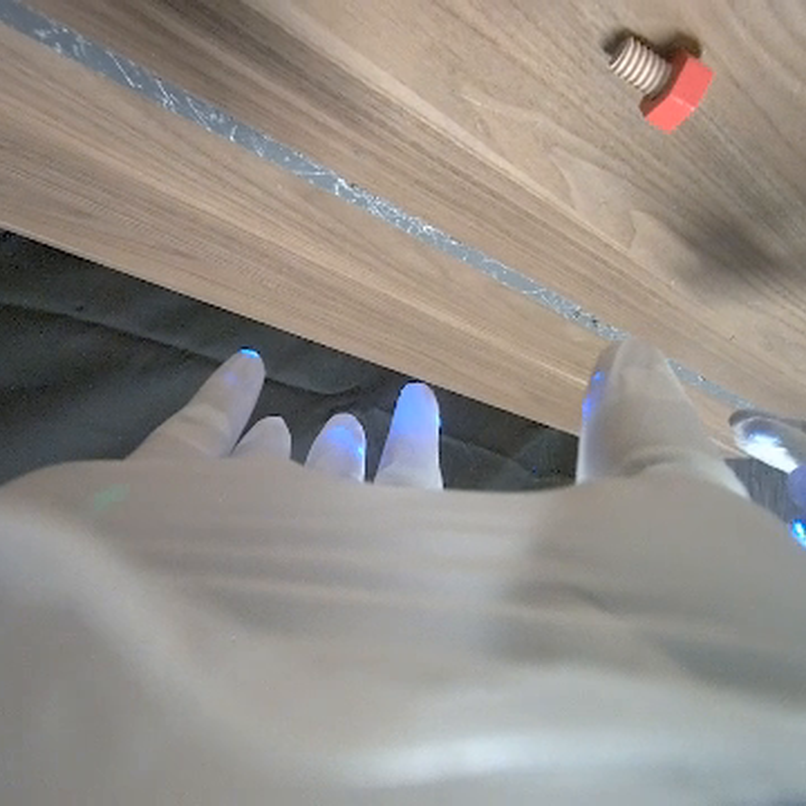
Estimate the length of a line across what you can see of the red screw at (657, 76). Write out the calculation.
Physical span ≈ 3.7 cm
Endpoints: (621, 45), (695, 109)
Span in the image = √((695 - 621)² + (109 - 45)²) = 98 px
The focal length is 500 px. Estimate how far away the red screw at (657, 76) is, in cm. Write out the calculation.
Distance = focal length · physical span / span in the image = 500 · 3.7 / 98 = 18.9 cm
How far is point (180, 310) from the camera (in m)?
0.501
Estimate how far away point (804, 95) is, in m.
0.202
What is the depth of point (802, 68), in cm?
19.1
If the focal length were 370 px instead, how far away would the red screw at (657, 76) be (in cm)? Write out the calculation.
Distance = focal length · physical span / span in the image = 370 · 3.7 / 98 = 14.0 cm
